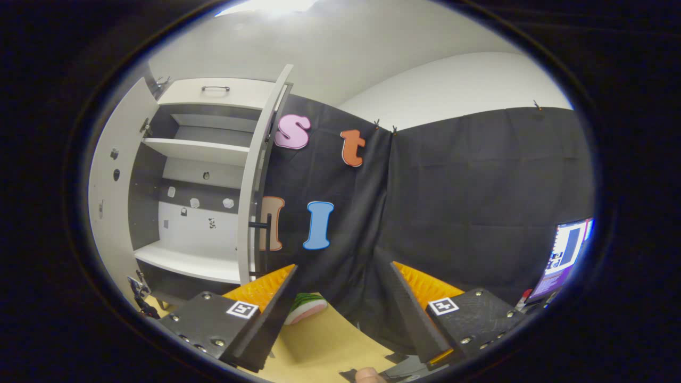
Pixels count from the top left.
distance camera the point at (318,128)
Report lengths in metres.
0.918
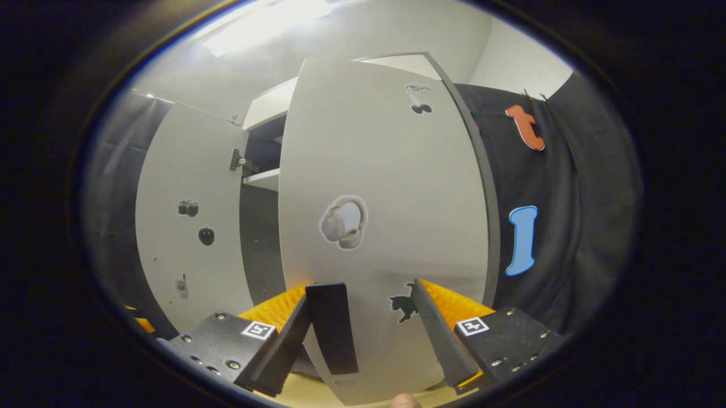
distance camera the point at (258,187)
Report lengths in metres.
0.440
